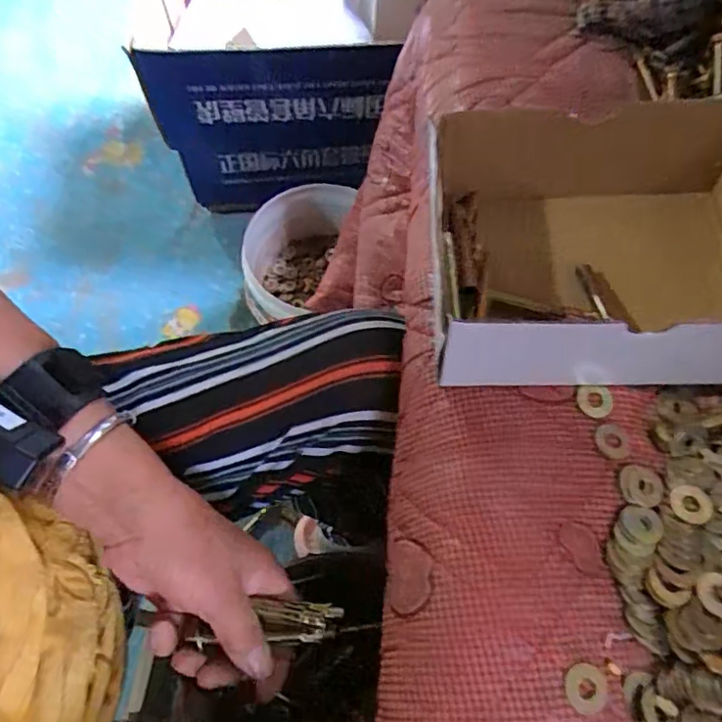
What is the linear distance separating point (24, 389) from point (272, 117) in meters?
0.602

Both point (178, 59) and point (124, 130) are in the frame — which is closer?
point (178, 59)

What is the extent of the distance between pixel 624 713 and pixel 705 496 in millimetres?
110

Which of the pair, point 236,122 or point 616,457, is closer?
point 616,457

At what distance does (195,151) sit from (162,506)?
0.706 meters

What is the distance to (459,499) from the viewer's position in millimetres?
290

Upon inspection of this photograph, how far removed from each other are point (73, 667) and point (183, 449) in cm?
12.8

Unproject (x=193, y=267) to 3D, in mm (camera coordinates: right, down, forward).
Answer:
(-284, -158, 977)

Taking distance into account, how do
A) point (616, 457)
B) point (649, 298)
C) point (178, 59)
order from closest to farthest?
1. point (616, 457)
2. point (649, 298)
3. point (178, 59)

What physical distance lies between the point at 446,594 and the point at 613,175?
266mm

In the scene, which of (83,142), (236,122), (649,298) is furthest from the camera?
(83,142)

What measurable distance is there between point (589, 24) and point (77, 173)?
89.7 centimetres

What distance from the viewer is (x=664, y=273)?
34.4cm

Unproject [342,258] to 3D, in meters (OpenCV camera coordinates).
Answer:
(-0.022, -0.126, 0.713)

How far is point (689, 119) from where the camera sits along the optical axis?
0.311m

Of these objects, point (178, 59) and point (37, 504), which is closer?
point (37, 504)

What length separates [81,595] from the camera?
0.992 feet

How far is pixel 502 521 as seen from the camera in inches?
11.00

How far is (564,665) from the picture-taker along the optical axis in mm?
255

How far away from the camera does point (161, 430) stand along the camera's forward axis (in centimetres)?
36.1

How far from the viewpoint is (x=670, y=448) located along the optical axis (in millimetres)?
301

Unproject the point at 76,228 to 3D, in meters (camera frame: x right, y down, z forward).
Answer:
(-0.498, -0.232, 1.013)

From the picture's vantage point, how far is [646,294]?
13.80 inches
